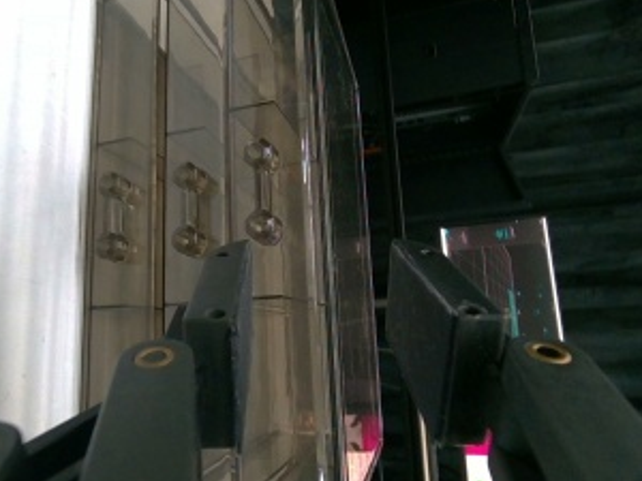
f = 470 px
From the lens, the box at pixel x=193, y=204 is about 0.179 m away.
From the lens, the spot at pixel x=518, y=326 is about 1.496 m away.
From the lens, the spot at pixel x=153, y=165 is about 0.188 m away.
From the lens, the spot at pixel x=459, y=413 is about 0.079 m away.
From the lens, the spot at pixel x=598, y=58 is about 1.856 m away.
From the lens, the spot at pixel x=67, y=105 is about 0.188 m away.
